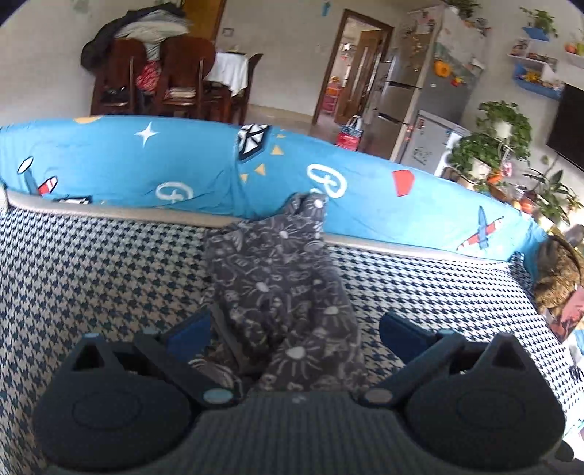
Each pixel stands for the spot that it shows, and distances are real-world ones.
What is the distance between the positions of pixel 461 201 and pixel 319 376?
0.564m

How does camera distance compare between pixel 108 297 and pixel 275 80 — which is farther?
pixel 275 80

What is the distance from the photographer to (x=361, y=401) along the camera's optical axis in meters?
0.060

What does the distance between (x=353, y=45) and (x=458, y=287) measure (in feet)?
16.045

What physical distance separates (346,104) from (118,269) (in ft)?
15.421

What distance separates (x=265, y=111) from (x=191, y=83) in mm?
2544

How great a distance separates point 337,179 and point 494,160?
60.65 inches

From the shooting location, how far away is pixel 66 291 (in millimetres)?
285

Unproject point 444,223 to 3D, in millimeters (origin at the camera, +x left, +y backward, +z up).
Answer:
(-355, -588, 70)

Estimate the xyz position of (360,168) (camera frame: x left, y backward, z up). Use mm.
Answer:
(-125, -512, 167)

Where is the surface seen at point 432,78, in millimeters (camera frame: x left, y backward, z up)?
(-1129, -1728, 1462)

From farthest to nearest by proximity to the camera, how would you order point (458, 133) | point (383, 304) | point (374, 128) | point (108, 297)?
point (374, 128)
point (458, 133)
point (383, 304)
point (108, 297)

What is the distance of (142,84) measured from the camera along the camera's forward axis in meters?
1.192

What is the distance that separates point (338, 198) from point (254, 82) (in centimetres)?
371.1

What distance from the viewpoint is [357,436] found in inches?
1.87

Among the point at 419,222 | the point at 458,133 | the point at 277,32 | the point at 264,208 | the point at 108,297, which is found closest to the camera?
the point at 108,297

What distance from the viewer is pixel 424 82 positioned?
176.1 cm

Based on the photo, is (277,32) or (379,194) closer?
(379,194)

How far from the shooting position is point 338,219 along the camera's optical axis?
21.33 inches

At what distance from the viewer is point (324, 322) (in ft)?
0.960

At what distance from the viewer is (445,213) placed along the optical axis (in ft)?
1.901

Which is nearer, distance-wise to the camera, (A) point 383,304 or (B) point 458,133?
(A) point 383,304

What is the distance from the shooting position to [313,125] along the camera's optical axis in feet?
12.497
